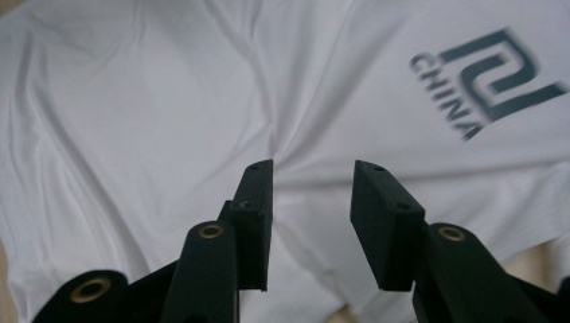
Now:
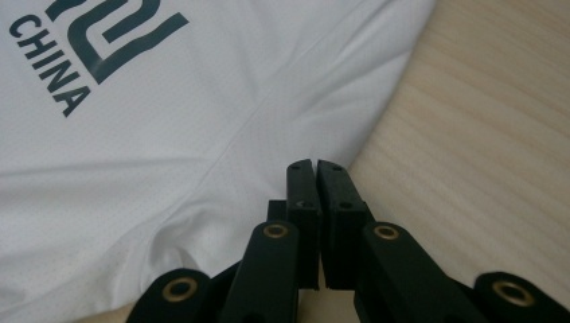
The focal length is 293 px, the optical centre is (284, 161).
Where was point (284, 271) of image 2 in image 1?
on the gripper
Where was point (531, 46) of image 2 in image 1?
out of view
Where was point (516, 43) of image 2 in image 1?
out of view
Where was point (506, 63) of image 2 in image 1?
out of view
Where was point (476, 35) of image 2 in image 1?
out of view
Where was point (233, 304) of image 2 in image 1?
on the gripper
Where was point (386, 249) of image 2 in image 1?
on the gripper
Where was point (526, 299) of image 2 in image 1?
on the gripper
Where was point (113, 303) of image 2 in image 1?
out of view
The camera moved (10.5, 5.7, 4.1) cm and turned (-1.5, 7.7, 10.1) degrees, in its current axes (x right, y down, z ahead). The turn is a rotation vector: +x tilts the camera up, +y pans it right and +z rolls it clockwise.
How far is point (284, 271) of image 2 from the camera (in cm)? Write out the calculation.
Match in image 1: it moves with the camera, so can't triangulate
Depth by eye ≈ 5.8 cm
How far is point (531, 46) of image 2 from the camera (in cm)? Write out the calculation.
Match in image 1: out of view, so can't triangulate
Depth by eye ≈ 15.0 cm
